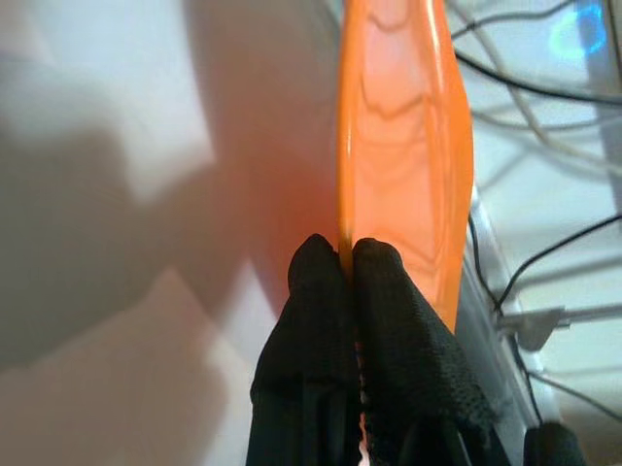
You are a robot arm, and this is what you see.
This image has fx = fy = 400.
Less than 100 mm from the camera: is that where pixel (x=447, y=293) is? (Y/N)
N.
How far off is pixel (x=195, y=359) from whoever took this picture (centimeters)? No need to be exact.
Along the camera's viewing axis, pixel (x=195, y=359) is 12 cm out.
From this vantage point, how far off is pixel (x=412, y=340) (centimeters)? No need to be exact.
The z-distance from the camera to pixel (x=412, y=340) is 6 cm.
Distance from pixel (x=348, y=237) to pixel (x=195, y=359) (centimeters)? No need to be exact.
The actual distance between pixel (x=195, y=359) and pixel (x=348, y=237) is close to 6 cm.
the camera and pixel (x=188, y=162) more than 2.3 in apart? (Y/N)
Y.
